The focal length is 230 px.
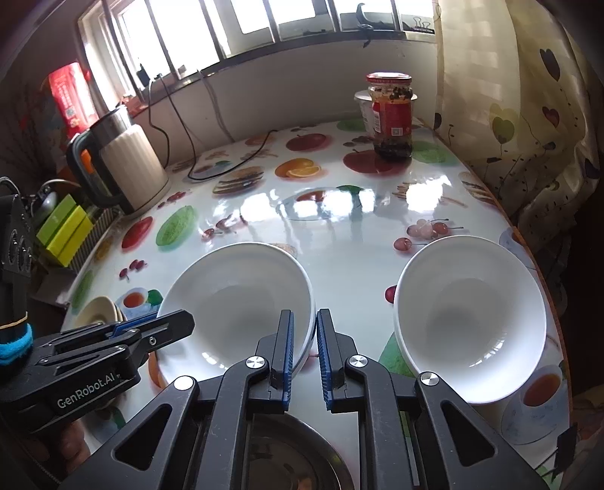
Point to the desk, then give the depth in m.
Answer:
(340, 234), 0.245 m

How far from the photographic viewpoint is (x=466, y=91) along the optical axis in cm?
27.1

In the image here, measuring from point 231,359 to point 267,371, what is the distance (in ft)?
0.301

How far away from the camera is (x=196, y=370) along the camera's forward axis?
0.435 ft

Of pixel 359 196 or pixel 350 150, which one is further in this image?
pixel 350 150

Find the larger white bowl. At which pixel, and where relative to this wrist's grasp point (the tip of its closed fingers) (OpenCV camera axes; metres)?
(238, 298), offset (-0.049, -0.005, 0.039)

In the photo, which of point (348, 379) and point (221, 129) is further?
point (221, 129)

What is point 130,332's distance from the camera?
0.100 meters

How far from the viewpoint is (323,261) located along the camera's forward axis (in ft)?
0.745

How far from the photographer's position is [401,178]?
0.287 metres

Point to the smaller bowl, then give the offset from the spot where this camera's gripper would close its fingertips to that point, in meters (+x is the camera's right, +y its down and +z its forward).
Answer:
(470, 324), offset (0.127, 0.016, 0.008)

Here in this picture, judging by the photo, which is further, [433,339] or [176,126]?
[176,126]

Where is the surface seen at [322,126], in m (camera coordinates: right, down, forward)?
(0.048, -0.298, 0.472)

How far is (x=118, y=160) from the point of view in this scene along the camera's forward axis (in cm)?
31.8

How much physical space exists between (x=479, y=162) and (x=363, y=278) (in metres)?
0.399

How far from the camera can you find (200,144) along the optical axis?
552mm

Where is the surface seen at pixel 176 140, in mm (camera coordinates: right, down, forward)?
(-352, -328, 526)

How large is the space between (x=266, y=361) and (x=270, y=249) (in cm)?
8.9

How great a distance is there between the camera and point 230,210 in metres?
0.322

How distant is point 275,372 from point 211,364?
9.5cm
